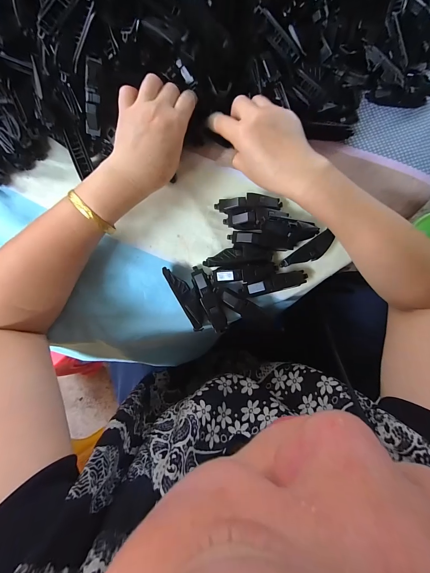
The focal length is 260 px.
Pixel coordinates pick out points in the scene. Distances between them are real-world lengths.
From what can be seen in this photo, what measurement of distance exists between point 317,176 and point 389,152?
18.3cm

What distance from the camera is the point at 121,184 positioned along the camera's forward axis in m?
0.244

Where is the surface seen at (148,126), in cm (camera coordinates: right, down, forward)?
(-6.4, -15.6, 24.2)

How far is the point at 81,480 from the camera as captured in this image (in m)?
0.184

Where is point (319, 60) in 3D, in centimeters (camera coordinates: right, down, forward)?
(13.5, -29.4, 30.5)

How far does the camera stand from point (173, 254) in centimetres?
31.4

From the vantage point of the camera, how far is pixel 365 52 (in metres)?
0.309

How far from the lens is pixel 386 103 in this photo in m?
0.331

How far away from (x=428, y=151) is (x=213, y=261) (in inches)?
13.07

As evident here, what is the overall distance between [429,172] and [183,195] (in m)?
0.327

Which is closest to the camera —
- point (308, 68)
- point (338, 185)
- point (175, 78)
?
point (338, 185)

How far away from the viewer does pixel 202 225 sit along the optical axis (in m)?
0.314

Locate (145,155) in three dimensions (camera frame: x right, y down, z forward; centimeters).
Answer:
(-6.7, -12.9, 24.5)

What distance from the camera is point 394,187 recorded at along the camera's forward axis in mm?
311

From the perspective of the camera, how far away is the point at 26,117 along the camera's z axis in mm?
284

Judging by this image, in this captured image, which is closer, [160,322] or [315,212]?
[315,212]

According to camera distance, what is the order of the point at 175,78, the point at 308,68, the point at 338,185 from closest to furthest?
the point at 338,185
the point at 175,78
the point at 308,68

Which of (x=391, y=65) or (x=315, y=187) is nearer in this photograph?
(x=315, y=187)

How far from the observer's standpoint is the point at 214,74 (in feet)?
0.967

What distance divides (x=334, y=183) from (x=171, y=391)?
34.7cm

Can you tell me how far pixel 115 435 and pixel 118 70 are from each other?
0.362m

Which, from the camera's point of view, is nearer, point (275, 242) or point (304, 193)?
point (304, 193)

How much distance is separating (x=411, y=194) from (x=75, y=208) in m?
0.394
